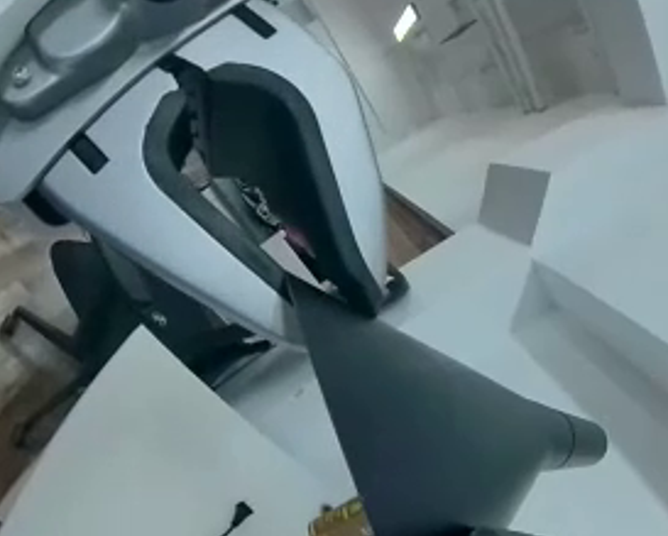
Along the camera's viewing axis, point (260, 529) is 521 mm out.
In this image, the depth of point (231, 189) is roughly 1655 mm.
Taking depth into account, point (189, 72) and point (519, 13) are 3699 mm apart.
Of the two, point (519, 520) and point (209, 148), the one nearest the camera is point (209, 148).
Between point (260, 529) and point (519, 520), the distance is 450 mm.
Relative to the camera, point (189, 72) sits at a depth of 127 mm.
